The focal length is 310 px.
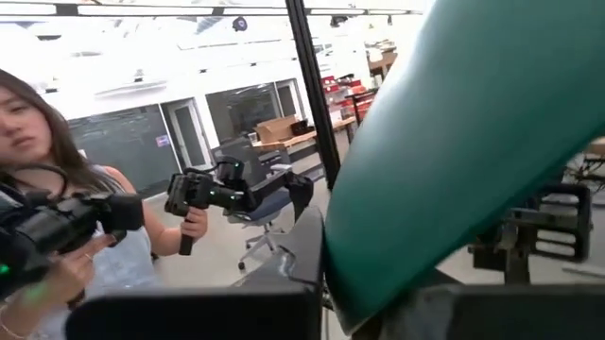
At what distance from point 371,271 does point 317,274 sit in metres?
0.013

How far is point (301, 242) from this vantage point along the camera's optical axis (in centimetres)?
7.4

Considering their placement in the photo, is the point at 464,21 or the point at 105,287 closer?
the point at 464,21

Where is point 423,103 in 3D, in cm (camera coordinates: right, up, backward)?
(2.4, 1.3, -6.1)

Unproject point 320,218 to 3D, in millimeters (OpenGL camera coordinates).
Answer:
(6, -15, -90)

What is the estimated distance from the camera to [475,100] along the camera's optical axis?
0.053m

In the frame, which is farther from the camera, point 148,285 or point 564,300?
point 148,285

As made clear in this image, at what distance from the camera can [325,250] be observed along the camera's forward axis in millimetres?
80

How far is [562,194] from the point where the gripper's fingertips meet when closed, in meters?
0.222

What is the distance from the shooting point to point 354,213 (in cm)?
7.1

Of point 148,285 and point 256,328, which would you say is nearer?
point 256,328

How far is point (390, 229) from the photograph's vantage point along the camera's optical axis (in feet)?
0.202

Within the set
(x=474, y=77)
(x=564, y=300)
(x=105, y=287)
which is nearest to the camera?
(x=564, y=300)

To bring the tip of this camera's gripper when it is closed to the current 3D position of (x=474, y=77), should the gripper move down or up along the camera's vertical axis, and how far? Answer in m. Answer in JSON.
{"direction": "up", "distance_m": 0.035}

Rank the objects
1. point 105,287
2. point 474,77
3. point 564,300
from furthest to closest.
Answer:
point 105,287 → point 474,77 → point 564,300

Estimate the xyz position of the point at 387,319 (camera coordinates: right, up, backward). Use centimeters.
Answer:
(1.7, -3.1, -6.1)

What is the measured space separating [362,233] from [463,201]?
23 mm

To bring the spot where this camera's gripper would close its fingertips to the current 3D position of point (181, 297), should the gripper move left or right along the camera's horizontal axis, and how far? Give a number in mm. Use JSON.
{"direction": "left", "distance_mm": 24}

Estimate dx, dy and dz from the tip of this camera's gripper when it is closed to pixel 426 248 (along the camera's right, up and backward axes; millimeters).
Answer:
(12, 4, 54)

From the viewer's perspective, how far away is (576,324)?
0.034 meters

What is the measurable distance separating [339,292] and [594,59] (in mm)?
64

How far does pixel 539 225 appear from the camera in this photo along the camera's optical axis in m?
0.229

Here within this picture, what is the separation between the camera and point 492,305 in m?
0.033

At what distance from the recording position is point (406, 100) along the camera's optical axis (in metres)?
0.065
